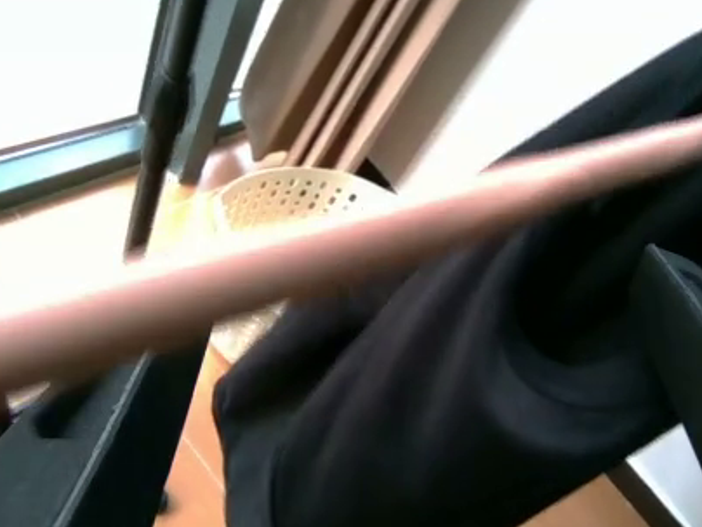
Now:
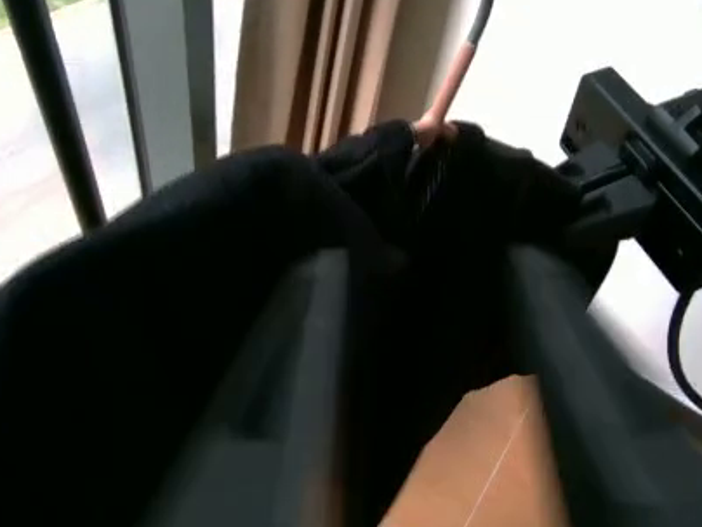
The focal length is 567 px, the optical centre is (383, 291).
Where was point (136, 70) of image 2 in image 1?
out of view
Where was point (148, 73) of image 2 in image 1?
out of view
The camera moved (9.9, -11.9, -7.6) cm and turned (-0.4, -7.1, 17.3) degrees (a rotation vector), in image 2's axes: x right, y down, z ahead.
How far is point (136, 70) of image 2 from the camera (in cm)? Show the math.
Match in image 1: out of view, so can't triangulate
Depth by eye ~ 111.2 cm
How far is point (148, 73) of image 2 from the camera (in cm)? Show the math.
Match in image 1: out of view, so can't triangulate
Depth by eye ~ 110.6 cm
